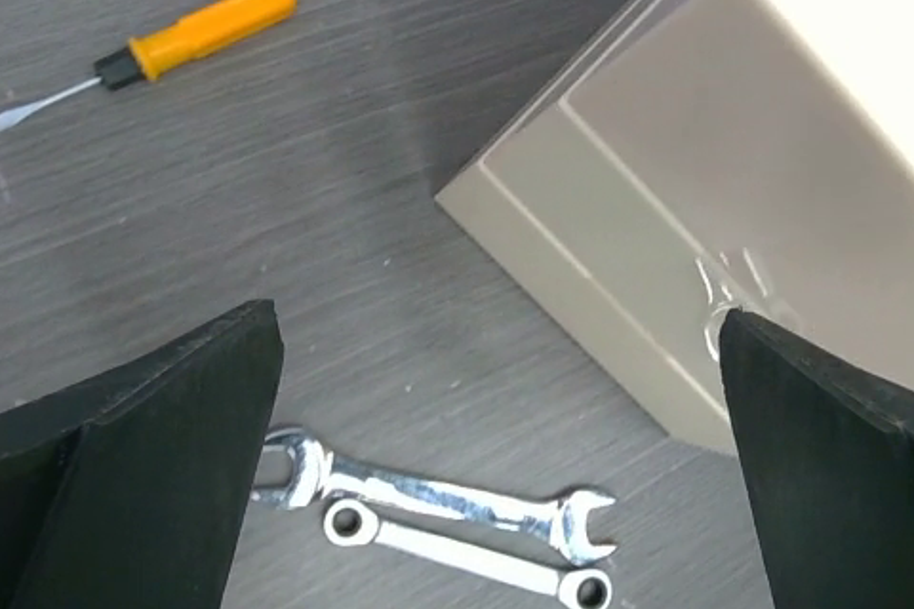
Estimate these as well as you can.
If the picture were reflected across its vertical centre line, is the orange-handled screwdriver seen at column 191, row 33 then to the left or right of the chest seen at column 892, row 99?
Answer:
right
If this image were mirrored top-to-bottom, would the chest seen at column 892, row 99 then be to the right or left of the orange-handled screwdriver seen at column 191, row 33?
Answer:
right
